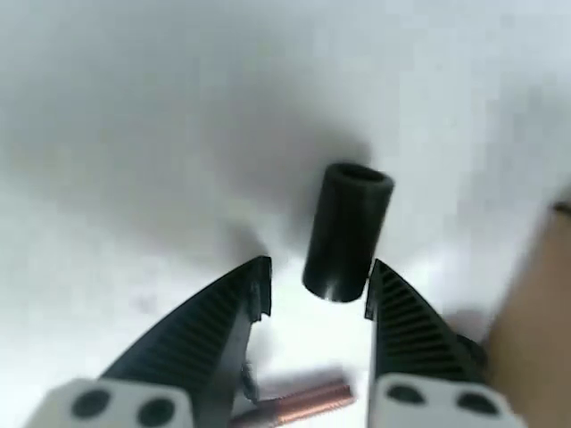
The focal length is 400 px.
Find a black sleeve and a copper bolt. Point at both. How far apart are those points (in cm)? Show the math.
Black sleeve: pixel (347, 228), depth ≈ 10.4 cm
Copper bolt: pixel (294, 401), depth ≈ 13.5 cm
Gap across the image ≈ 6.1 cm
Depth gap = 13.5 - 10.4 = 3.1 cm
Total distance = √(gap across the image² + depth gap²) = √(6.1² + 3.1²) = 6.8 cm
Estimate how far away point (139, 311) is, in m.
0.122
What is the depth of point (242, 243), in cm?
11.5
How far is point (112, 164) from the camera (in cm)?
10.3
